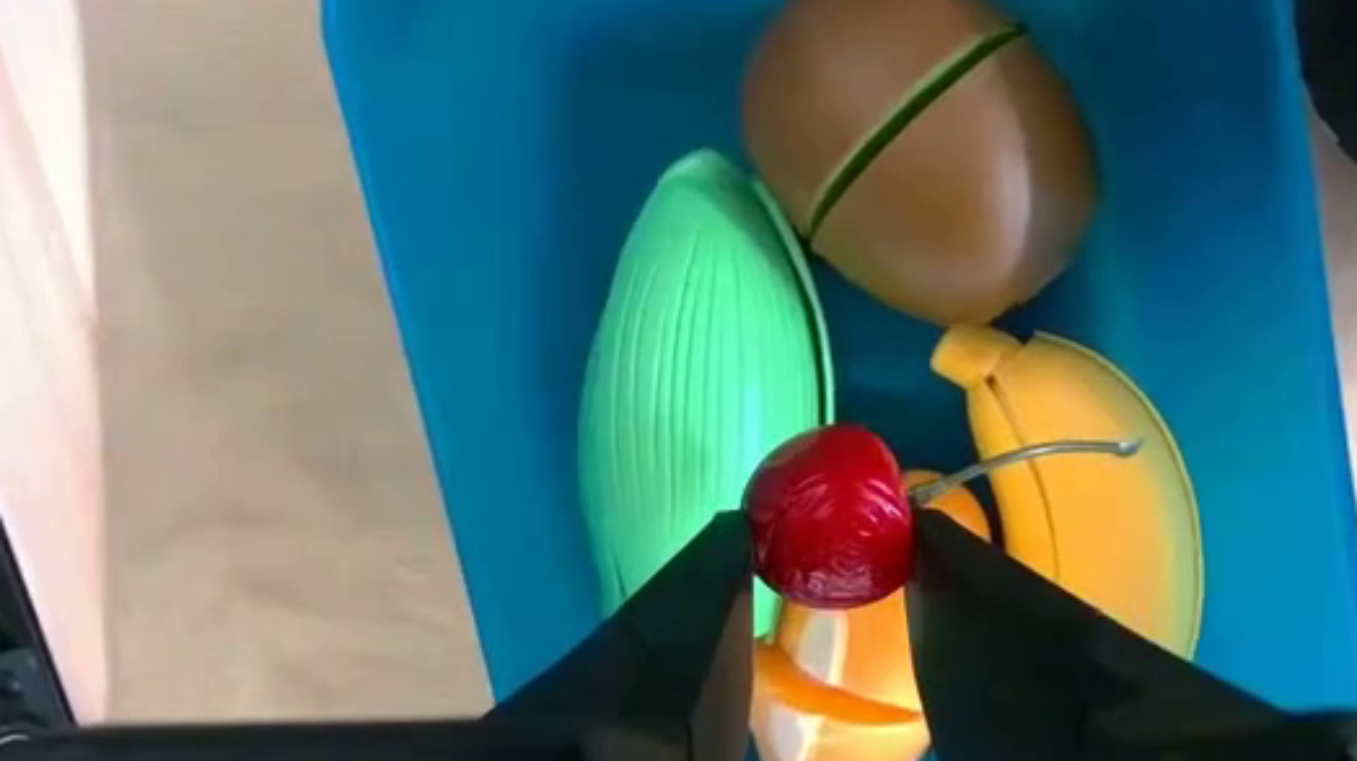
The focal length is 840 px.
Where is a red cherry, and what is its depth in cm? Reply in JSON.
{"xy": [827, 518], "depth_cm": 9.8}
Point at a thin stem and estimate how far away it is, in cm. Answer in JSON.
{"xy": [1047, 449], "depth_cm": 14.9}
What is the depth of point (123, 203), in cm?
20.8
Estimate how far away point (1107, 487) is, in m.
0.148
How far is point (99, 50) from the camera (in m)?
0.202
